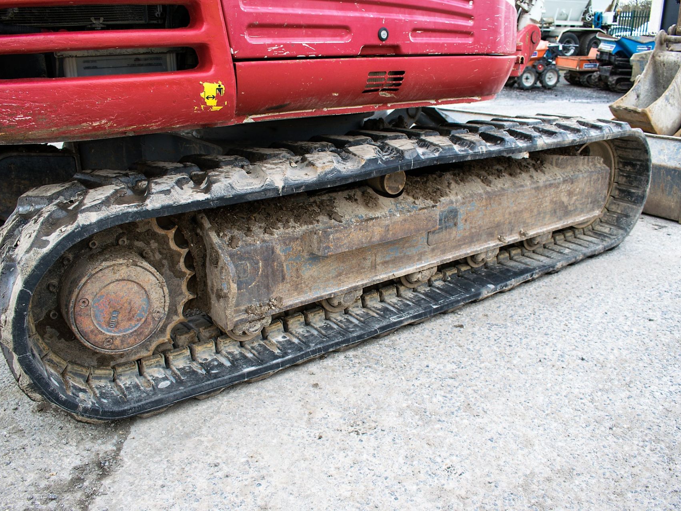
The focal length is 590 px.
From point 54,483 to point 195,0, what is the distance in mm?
1813

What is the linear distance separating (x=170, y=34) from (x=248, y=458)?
1597 mm

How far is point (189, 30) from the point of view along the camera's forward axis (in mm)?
2132

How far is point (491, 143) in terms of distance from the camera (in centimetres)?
327

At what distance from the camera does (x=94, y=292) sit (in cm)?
234

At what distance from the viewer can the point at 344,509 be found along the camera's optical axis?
6.63 ft

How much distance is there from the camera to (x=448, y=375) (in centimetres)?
282

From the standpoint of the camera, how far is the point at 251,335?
9.20 feet

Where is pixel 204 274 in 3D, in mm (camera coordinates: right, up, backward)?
(-636, -87, -2752)

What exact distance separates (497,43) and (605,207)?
2.05 m

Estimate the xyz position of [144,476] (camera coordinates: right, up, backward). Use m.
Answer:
(-0.72, -0.82, -2.16)

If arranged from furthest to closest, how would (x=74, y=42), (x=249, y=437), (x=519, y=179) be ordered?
(x=519, y=179) > (x=249, y=437) > (x=74, y=42)

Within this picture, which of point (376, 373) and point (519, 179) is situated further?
point (519, 179)

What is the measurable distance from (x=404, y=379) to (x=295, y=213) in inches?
37.4

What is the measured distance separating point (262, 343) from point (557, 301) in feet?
6.24

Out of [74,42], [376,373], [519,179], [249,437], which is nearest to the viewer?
[74,42]

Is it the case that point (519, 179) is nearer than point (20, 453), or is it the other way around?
point (20, 453)

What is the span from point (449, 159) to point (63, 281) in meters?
1.86

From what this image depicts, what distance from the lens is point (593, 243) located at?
432 centimetres

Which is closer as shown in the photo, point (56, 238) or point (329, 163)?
point (56, 238)

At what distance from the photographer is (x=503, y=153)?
10.5ft

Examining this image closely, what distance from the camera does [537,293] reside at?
12.3 ft

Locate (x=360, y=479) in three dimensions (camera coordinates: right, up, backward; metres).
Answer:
(0.07, -0.82, -2.16)
